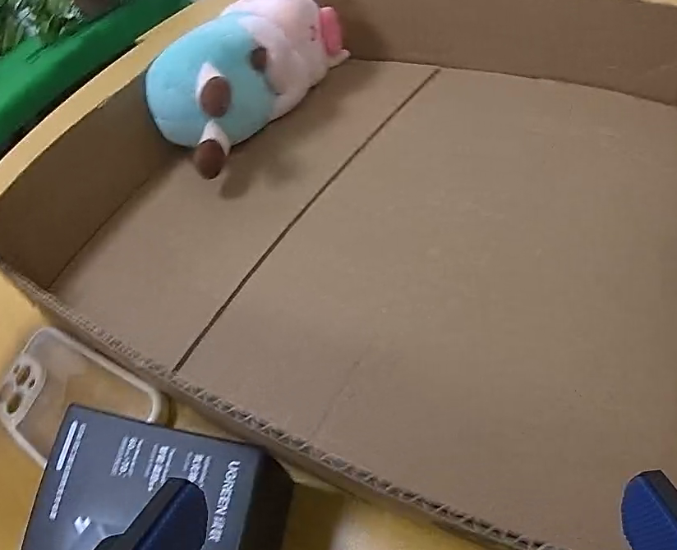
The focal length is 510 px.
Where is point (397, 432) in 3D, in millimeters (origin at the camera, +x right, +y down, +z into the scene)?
(23, 64, 200)

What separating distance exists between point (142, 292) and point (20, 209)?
0.12 meters

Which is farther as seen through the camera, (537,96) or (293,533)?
(537,96)

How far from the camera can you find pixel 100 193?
1.191 feet

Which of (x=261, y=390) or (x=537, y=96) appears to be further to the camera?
(x=537, y=96)

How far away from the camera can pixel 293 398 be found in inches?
8.84

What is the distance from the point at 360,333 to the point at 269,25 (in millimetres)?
241

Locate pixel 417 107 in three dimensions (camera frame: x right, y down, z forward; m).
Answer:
(0.055, -0.124, 0.356)

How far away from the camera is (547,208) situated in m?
0.26

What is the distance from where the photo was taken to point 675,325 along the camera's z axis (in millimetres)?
194

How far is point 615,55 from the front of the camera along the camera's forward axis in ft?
0.99

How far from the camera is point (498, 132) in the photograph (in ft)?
1.04

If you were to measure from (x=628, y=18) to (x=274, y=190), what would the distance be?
0.27 metres

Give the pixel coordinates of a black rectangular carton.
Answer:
(140, 501)

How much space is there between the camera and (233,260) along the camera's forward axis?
11.67 inches

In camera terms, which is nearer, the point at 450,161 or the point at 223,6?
the point at 450,161

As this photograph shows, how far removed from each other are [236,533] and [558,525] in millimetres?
115

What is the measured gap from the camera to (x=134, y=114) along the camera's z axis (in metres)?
0.37
